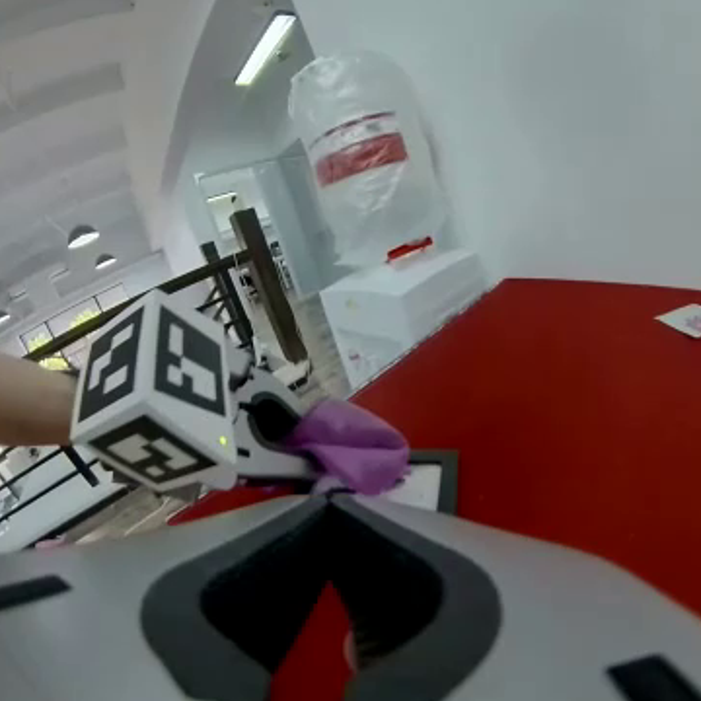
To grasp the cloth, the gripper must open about 6.1 centimeters.
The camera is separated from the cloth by 24.3 centimeters.
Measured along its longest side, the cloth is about 9.9 centimeters.
